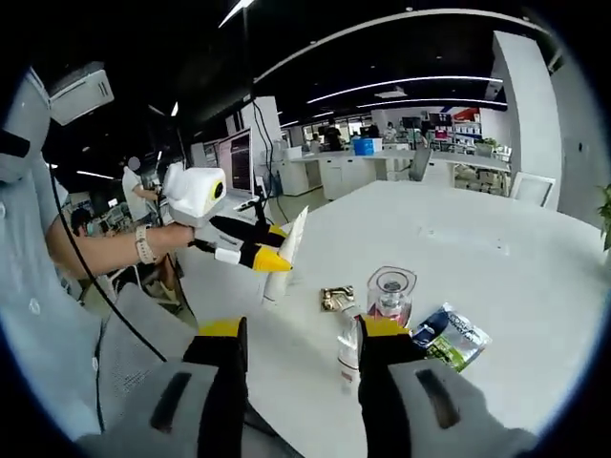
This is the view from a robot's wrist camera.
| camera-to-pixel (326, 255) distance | 51 centimetres. |
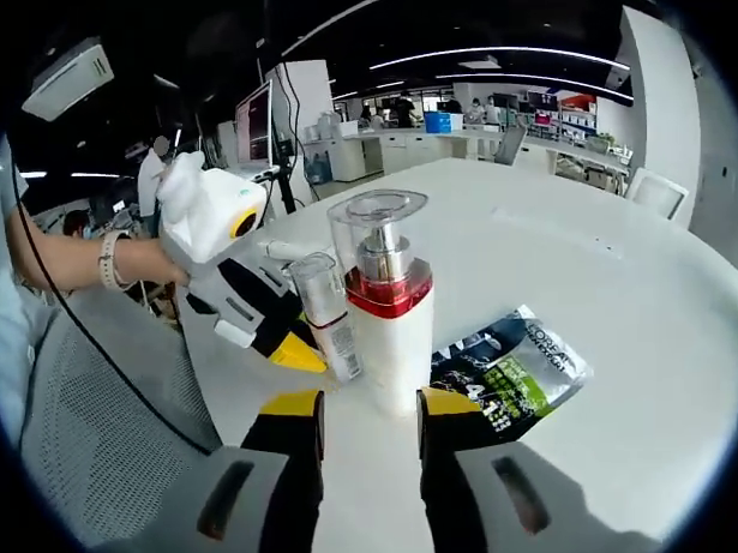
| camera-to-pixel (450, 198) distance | 57 centimetres. |
